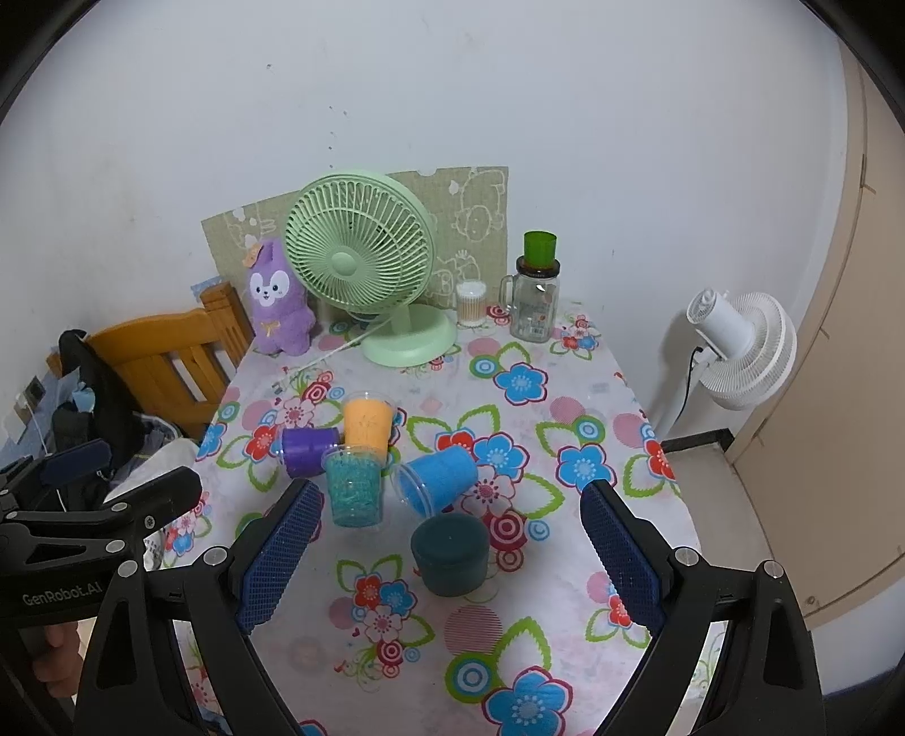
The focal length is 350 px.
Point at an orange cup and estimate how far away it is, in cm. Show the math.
Location: (369, 412)
Edge pixels: (344, 418), (391, 428)
Size in the image = √((391 − 344)² + (428 − 418)²) = 48 px
True size ≈ 6.1 cm
Depth = focal length × true size ÷ size in the image = 350 × 6.1 ÷ 48 = 44.5 cm
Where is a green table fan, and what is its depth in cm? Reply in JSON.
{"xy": [360, 236], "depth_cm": 37.6}
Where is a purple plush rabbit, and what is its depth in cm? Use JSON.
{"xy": [281, 315], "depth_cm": 57.6}
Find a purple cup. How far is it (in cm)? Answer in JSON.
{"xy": [306, 445], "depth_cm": 39.7}
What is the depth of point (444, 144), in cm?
48.4
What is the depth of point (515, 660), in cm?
25.9
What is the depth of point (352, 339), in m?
0.618
